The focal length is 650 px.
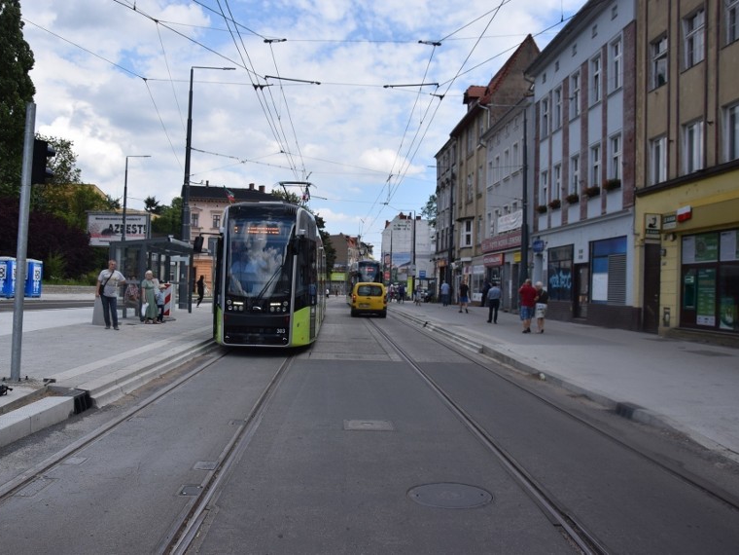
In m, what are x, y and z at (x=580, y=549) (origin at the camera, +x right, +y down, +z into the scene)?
(1.30, 1.67, 4.03)

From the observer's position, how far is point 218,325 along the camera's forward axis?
1393cm

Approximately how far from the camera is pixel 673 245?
18948 millimetres

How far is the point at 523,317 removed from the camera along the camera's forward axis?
20646mm

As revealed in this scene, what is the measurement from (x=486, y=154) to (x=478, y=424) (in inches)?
1437

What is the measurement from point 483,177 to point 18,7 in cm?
3624

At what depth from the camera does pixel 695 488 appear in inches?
215

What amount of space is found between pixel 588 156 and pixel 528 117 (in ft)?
25.9

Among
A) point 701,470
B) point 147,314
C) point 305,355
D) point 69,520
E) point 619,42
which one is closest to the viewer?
point 69,520

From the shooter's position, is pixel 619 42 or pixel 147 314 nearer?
pixel 147 314

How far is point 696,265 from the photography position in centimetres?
1790

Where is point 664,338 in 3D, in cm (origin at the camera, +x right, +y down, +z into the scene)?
(845, 174, 1888)

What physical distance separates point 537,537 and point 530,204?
2966cm

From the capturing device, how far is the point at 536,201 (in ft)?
104

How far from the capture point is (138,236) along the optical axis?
155ft

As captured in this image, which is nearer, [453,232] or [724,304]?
[724,304]

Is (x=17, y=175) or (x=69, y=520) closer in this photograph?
(x=69, y=520)

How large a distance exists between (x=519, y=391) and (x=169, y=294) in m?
14.3

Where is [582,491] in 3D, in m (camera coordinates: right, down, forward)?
(1.69, 1.70, 5.22)

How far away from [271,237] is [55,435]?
7827mm

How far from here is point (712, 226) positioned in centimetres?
1700

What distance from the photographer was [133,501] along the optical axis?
183 inches

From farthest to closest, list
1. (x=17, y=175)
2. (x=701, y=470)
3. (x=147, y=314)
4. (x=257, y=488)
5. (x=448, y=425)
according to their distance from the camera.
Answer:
1. (x=17, y=175)
2. (x=147, y=314)
3. (x=448, y=425)
4. (x=701, y=470)
5. (x=257, y=488)
